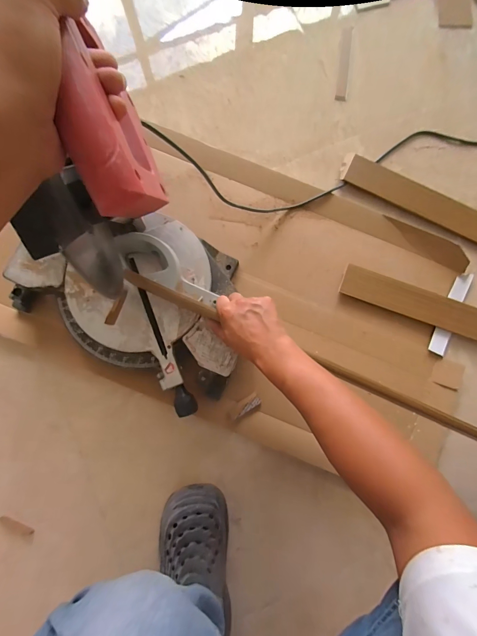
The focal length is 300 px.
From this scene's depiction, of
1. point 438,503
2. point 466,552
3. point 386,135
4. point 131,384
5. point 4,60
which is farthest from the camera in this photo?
point 386,135

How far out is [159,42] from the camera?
67.7 cm

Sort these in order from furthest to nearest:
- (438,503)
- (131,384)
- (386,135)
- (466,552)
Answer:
(386,135) > (131,384) > (438,503) > (466,552)

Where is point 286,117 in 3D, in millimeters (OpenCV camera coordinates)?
(109, -451, 684)

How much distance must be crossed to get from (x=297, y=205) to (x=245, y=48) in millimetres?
396

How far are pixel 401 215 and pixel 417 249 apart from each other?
3.15 inches

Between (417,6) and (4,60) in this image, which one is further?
(417,6)

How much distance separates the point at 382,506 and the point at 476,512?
494mm

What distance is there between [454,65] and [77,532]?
125.2cm

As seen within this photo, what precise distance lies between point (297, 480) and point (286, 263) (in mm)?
434

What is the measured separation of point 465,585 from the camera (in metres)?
0.218

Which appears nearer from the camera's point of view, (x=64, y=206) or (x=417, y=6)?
(x=64, y=206)

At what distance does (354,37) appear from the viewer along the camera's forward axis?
687mm

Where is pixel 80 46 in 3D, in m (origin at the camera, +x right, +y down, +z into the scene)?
(-0.106, -0.182, 0.203)

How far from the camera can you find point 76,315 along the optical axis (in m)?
0.533

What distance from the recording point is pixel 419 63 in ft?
2.243

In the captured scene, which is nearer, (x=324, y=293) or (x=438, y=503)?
(x=438, y=503)

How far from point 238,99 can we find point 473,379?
2.545ft

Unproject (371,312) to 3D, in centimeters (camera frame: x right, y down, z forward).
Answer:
(27.3, -1.2, 62.5)

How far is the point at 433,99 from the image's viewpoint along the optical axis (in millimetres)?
685

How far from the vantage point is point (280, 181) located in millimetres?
657

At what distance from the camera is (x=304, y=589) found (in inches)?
22.34

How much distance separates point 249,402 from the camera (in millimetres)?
591
